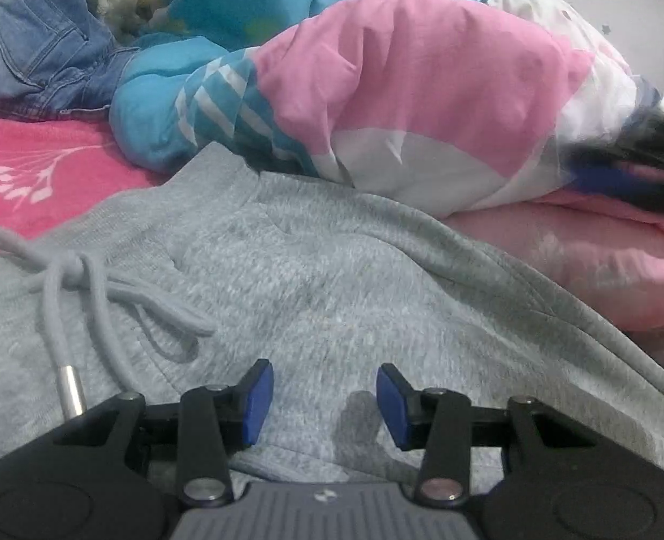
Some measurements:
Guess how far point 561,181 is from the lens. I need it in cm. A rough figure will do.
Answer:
27
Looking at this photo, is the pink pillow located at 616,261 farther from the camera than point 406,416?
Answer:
yes
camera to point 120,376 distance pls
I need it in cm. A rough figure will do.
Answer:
12
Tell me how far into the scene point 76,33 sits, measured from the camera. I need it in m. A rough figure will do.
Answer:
0.32
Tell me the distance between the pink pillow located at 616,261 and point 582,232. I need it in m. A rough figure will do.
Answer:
0.04
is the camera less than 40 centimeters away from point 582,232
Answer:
yes
